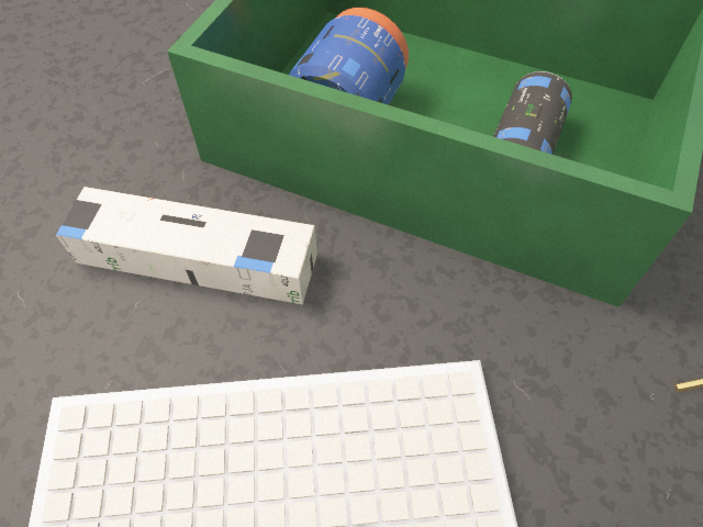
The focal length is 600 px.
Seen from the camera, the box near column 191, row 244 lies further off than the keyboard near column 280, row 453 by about 62 mm.
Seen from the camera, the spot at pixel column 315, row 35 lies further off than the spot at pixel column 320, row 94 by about 222 mm.
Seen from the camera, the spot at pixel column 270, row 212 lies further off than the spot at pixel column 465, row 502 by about 146 mm.
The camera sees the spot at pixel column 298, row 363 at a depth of 441 mm.
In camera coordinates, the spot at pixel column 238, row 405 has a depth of 407 mm.
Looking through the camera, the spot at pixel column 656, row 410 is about 421 mm away.
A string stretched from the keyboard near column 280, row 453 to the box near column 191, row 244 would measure 169 mm.
